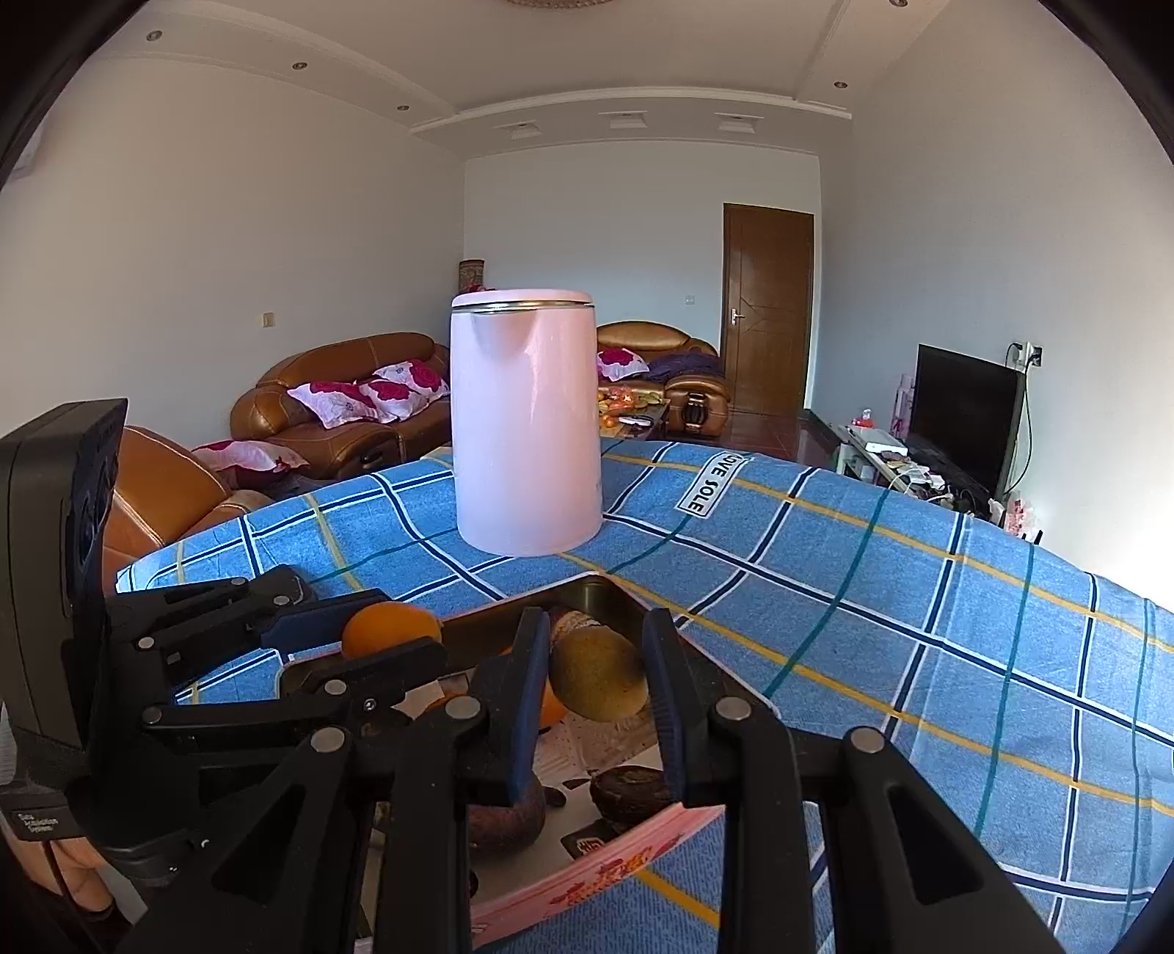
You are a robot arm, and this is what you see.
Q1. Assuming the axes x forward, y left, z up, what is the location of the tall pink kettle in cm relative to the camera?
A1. (31.1, 5.0, 11.6)

